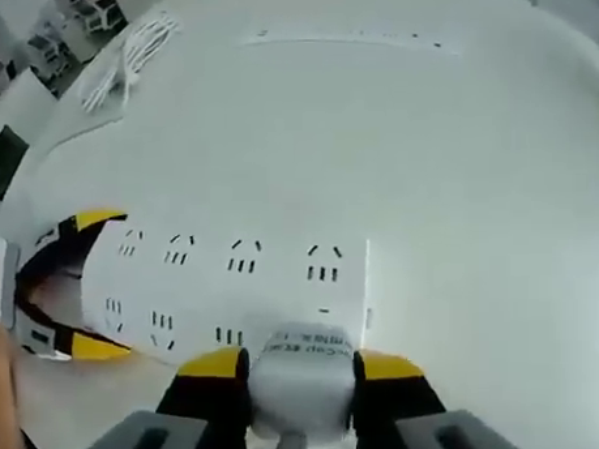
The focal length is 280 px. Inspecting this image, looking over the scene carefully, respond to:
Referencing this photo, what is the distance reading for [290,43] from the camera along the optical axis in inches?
11.57

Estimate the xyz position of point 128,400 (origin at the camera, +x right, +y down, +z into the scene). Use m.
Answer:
(-0.132, 0.133, 0.148)

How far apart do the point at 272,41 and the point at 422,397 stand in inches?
15.13

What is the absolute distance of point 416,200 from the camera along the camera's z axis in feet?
0.609

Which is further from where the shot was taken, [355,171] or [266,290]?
[355,171]

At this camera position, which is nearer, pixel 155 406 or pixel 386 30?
pixel 155 406

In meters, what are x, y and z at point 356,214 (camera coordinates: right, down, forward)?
(0.039, -0.007, 0.187)

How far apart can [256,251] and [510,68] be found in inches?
15.99

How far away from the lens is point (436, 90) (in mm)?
233

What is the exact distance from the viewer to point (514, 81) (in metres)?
0.238

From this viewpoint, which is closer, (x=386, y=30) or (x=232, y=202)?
(x=232, y=202)

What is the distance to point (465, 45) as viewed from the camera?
0.275m

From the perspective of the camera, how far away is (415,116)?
219 mm

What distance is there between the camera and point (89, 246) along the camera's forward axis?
0.575 feet

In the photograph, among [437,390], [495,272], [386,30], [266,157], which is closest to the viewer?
[437,390]

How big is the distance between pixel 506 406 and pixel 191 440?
0.200m

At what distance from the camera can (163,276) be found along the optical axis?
0.523 feet

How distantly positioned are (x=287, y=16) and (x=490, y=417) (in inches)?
20.64

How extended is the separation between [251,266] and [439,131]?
0.192m

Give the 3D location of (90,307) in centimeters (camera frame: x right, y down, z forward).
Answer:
(-16.0, 6.2, 15.9)

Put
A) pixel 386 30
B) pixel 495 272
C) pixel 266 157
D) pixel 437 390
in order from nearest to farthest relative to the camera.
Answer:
pixel 437 390, pixel 495 272, pixel 266 157, pixel 386 30

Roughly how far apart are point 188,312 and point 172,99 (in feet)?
0.819

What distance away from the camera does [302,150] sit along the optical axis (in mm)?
215
